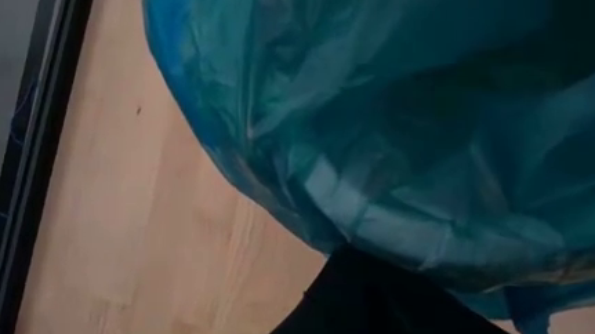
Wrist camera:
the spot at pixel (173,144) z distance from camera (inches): 16.4
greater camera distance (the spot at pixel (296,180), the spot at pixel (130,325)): spot at pixel (130,325)
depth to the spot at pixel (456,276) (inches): 3.0
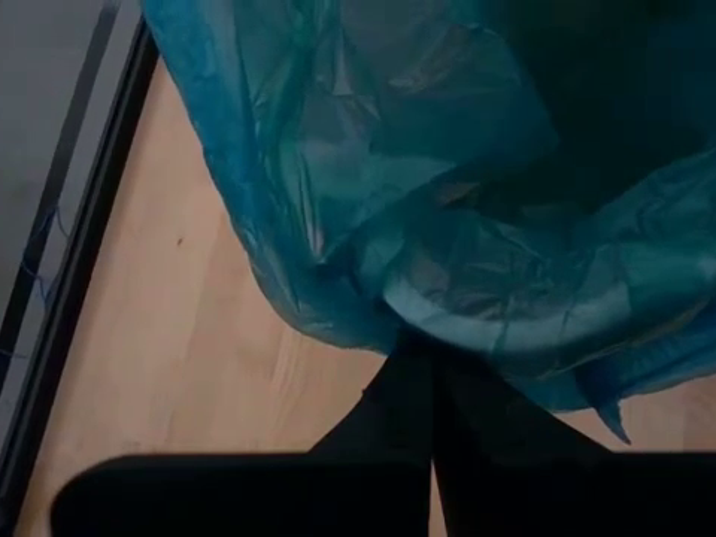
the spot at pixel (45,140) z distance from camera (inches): 63.5
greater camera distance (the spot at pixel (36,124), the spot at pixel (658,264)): spot at pixel (36,124)
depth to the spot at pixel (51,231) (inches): 59.3
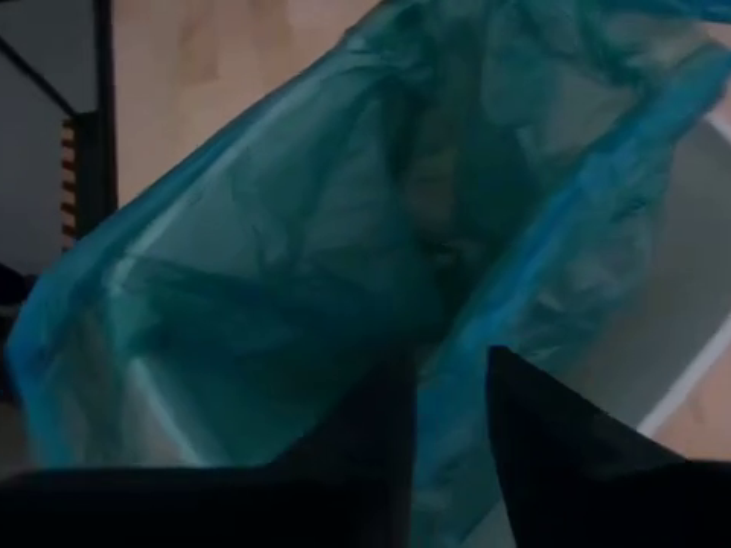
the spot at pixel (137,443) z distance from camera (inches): 7.6
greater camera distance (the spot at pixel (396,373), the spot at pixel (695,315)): spot at pixel (695,315)
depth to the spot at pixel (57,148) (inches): 54.3
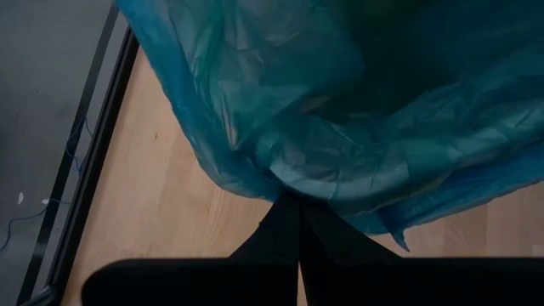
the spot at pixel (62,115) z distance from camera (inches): 59.4
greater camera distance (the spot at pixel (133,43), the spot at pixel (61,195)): spot at pixel (61,195)
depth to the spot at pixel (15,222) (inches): 55.1
